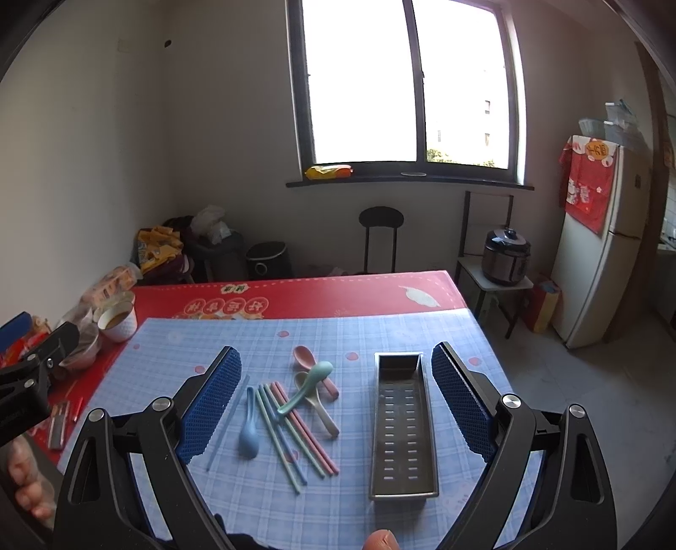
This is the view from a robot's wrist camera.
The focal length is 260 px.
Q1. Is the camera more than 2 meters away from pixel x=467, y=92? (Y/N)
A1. N

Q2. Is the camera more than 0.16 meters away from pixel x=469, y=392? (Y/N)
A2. N

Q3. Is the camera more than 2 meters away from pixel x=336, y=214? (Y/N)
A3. N

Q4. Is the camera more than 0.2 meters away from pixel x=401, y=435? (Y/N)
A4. Y

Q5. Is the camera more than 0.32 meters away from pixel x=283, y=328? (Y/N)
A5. Y

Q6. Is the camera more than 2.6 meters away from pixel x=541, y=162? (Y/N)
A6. N

